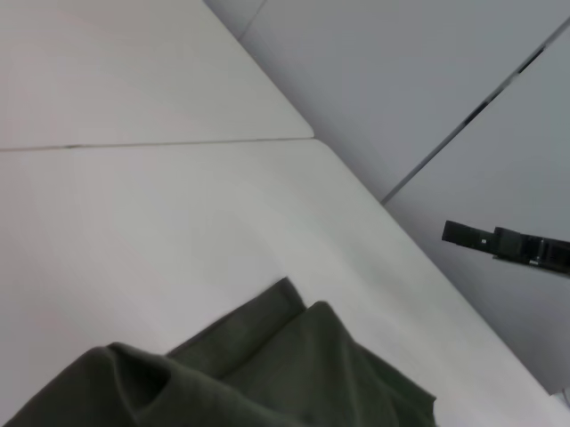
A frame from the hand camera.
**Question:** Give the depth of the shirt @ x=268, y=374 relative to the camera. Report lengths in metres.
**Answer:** 0.414 metres

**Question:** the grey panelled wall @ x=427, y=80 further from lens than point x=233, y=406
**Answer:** yes

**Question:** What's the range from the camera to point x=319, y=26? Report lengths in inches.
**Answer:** 35.7 inches

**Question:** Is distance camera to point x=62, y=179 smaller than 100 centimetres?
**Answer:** yes

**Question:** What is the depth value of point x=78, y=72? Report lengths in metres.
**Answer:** 0.571 metres

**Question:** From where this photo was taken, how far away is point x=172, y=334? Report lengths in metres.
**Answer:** 0.404 metres

